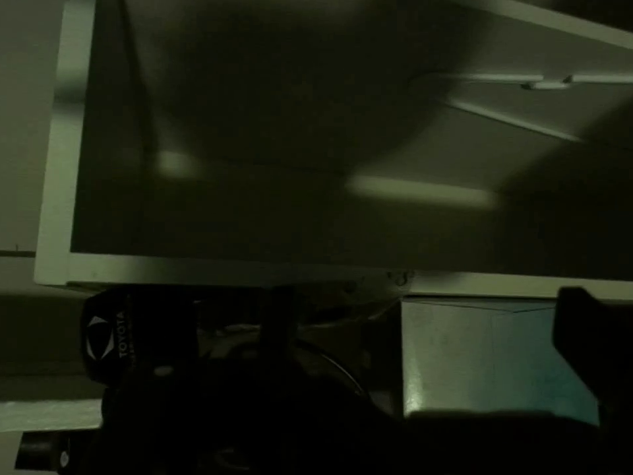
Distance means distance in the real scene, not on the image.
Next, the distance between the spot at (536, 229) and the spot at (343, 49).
The distance is about 547 mm.
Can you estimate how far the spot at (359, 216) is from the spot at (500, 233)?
I get 241 mm.
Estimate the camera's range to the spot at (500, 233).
Close to 751 mm.
